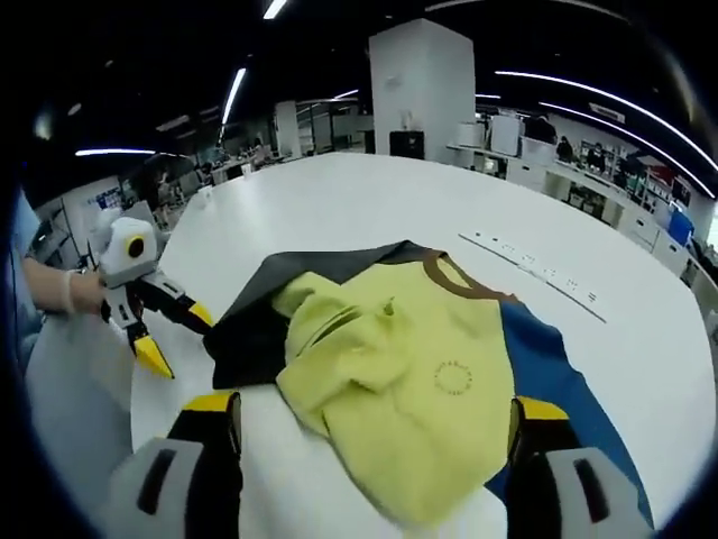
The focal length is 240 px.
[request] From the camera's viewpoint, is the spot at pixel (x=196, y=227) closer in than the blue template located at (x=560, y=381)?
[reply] no
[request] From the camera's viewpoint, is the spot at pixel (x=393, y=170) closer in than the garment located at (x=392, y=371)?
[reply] no
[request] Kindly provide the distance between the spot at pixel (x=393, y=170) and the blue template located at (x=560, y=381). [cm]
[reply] 92.2 centimetres
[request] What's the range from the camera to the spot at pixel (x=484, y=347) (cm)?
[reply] 20.5 centimetres
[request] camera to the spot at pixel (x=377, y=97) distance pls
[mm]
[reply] 2351 millimetres
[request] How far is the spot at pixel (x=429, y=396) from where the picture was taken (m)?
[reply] 0.174 metres
